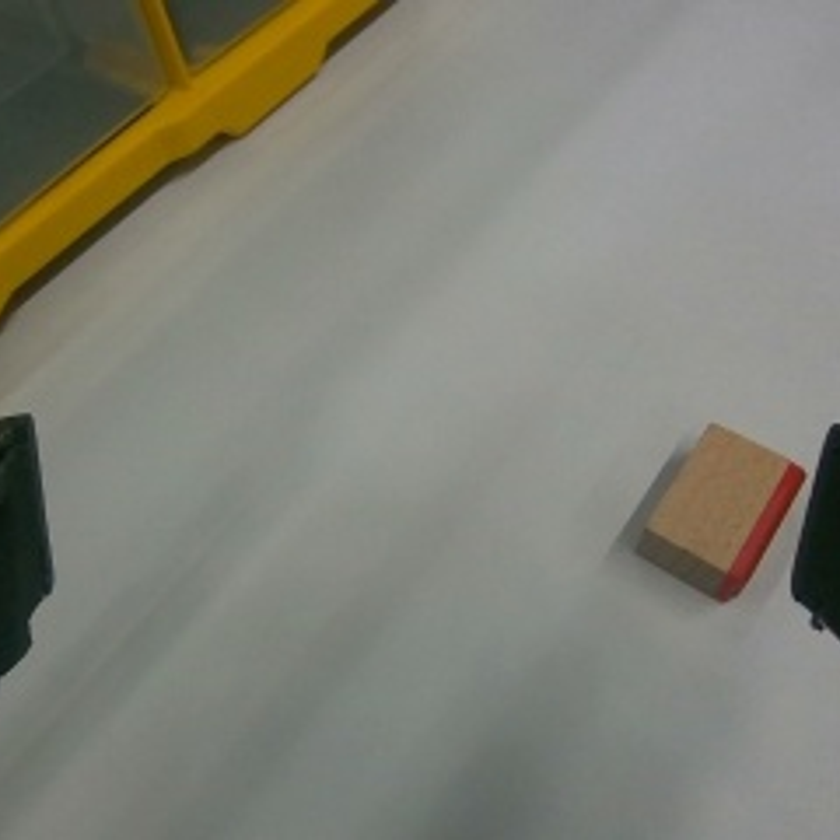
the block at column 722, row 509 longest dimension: 37 mm.
